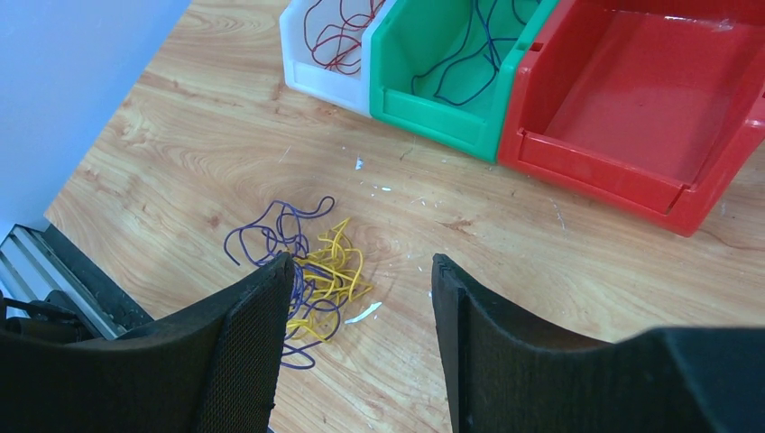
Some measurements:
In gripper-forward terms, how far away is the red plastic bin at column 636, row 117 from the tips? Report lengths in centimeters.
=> 14.7 centimeters
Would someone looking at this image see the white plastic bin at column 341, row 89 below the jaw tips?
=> no
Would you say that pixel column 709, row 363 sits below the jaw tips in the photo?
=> yes
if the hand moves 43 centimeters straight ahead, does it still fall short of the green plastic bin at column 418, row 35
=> no
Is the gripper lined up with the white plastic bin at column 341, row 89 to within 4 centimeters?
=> no
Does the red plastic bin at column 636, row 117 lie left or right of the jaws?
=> right
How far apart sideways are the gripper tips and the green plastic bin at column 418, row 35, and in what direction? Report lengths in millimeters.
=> 38 millimeters to the right
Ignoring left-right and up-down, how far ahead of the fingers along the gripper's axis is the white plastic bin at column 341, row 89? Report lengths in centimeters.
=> 23.2 centimeters
